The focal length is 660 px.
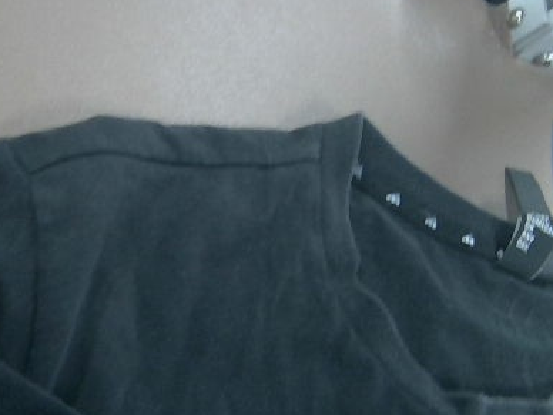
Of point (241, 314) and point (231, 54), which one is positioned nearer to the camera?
point (241, 314)

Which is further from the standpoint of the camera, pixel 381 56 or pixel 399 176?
pixel 381 56

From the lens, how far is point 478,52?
352mm

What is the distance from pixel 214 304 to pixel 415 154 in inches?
5.11

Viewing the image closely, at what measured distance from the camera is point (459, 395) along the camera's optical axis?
0.866 ft

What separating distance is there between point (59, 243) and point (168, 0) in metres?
0.114

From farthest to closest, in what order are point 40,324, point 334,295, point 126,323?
point 334,295, point 126,323, point 40,324

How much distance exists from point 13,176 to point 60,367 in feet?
0.195

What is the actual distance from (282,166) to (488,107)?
0.139 metres

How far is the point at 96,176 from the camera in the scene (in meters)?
0.206

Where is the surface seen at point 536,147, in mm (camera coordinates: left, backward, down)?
(-131, -353, -30)

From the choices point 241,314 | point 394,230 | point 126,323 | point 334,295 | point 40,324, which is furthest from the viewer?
point 394,230

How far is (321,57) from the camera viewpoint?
29.3 centimetres

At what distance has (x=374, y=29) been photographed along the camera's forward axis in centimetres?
31.7

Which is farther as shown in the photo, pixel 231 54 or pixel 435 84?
pixel 435 84

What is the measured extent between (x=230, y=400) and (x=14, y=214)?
9.0 cm

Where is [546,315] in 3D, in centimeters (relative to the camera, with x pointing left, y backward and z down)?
(-12.1, -31.1, 4.9)

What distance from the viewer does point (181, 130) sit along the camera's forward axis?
236 mm

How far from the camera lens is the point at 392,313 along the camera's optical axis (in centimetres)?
26.4

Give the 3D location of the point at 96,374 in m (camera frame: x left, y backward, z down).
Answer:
(0.053, -0.190, 0.049)

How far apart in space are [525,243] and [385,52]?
0.350 ft

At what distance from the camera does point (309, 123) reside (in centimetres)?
27.8

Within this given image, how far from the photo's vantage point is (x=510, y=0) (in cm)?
36.3
